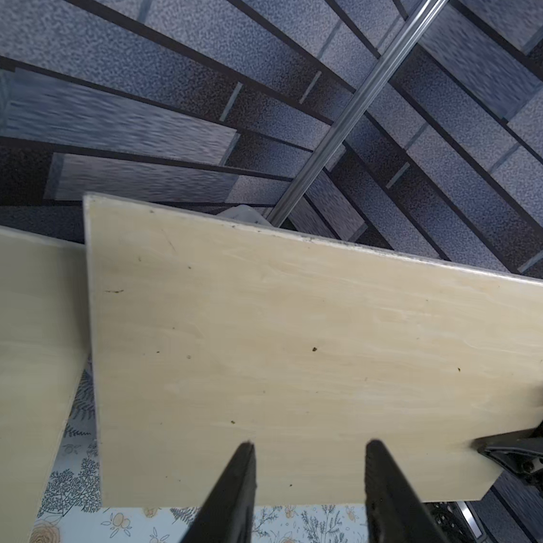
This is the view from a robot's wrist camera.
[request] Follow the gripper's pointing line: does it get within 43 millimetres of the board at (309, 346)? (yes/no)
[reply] No.
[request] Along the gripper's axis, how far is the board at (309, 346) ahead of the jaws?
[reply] About 127 millimetres.
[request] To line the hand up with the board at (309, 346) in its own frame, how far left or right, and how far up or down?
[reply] Right 2 millimetres / down 65 millimetres.
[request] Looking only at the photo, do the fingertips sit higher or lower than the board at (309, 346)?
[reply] Lower.
